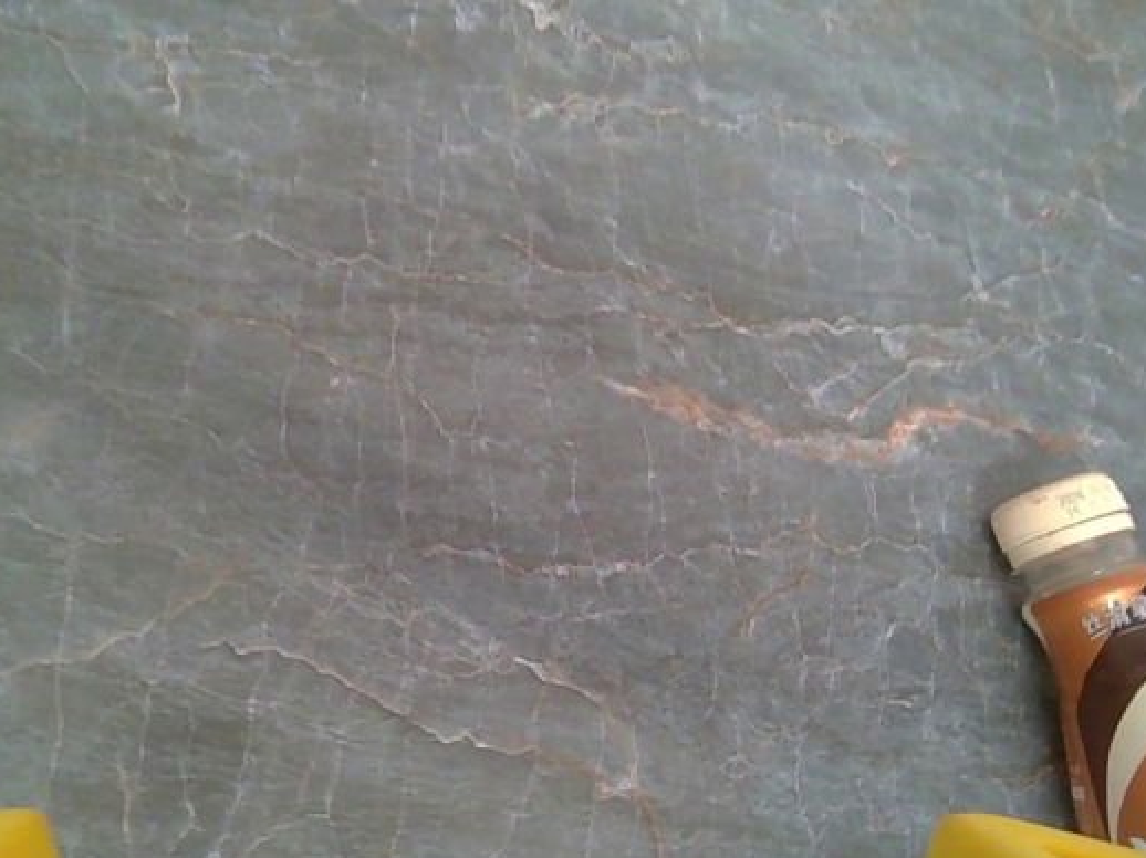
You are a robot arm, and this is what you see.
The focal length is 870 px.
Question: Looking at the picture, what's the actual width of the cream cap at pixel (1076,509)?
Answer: 0.7 inches

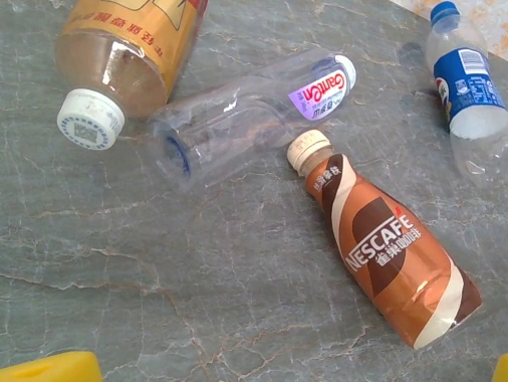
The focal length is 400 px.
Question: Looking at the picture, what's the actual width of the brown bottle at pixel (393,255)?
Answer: 2.1 inches

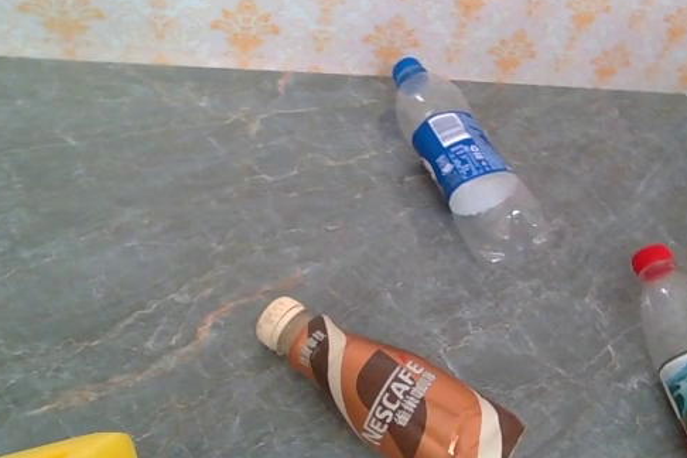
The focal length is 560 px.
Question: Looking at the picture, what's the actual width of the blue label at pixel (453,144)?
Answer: 2.3 inches

